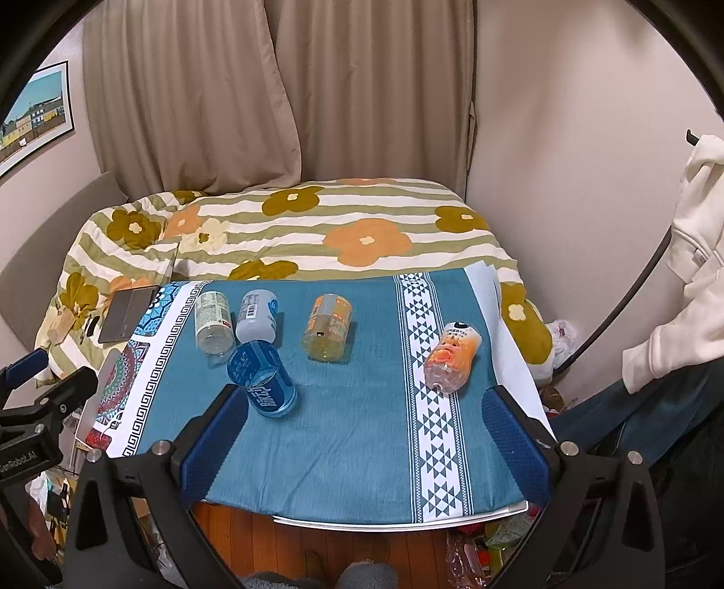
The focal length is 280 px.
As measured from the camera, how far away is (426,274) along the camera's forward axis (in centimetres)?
53.8

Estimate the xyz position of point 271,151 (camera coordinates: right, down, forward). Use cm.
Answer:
(-46.3, -80.5, 120.3)

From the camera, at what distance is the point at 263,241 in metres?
0.956

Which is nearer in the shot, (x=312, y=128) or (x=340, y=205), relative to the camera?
(x=340, y=205)

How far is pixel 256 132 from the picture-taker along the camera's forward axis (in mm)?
1120

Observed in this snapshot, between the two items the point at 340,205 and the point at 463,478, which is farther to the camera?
the point at 340,205

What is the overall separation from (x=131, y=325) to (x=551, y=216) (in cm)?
144.6

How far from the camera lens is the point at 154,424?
30.6 centimetres

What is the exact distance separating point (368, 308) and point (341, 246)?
49.6cm

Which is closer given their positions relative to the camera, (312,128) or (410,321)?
(410,321)

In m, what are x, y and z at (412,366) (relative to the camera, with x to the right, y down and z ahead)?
(0.072, 0.082, 0.383)

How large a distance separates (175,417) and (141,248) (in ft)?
3.538

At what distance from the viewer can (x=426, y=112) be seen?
1.173 metres

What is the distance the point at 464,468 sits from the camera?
0.277 meters

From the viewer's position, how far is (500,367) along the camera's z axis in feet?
1.075

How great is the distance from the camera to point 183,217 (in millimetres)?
1123

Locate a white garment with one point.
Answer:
(693,272)

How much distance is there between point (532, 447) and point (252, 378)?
326 mm
